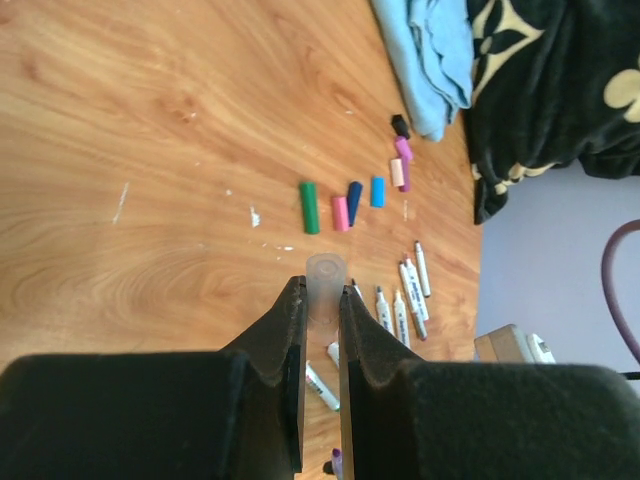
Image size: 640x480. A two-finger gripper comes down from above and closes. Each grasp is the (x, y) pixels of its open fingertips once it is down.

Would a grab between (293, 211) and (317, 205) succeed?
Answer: Yes

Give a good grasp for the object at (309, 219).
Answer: [[281, 209], [326, 207]]

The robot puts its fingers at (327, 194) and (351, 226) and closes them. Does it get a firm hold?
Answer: Yes

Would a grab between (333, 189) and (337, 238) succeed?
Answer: Yes

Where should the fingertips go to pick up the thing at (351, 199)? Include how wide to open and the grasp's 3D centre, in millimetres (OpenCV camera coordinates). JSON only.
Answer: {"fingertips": [[318, 207], [359, 219]], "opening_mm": 69, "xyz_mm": [13, -27, 356]}

